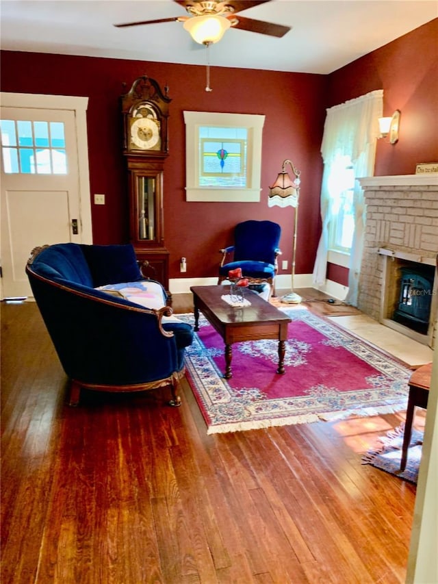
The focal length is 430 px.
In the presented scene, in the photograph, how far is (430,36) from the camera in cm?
378

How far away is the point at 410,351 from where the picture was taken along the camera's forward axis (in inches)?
144

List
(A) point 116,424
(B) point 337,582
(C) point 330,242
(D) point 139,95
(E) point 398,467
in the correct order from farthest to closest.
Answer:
(C) point 330,242, (D) point 139,95, (A) point 116,424, (E) point 398,467, (B) point 337,582

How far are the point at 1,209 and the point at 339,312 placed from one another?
13.2 feet

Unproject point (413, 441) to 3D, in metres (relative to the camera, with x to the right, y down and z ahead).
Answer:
(1.05, 0.81, 2.33)

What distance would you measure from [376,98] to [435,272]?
204 cm

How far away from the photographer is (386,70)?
4.41m

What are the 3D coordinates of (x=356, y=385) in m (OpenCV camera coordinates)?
(0.96, 0.66, 3.02)

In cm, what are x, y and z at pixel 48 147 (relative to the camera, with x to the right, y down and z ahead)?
(-195, -166, 495)

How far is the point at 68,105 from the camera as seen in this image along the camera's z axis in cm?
487

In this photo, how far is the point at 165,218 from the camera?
5426mm

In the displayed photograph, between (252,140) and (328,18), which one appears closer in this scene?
(328,18)

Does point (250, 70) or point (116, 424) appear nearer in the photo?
point (116, 424)

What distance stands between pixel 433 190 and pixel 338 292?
2.06 meters

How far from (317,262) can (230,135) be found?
2023 mm

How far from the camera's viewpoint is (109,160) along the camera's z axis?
5.11 metres

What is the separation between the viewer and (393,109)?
4.34 metres

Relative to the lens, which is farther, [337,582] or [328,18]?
[328,18]

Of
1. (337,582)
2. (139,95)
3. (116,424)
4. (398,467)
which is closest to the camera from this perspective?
(337,582)

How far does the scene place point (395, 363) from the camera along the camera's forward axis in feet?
11.2

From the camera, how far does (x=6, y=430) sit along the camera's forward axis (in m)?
2.44

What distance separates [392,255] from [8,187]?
4245mm

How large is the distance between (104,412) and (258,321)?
3.86 feet
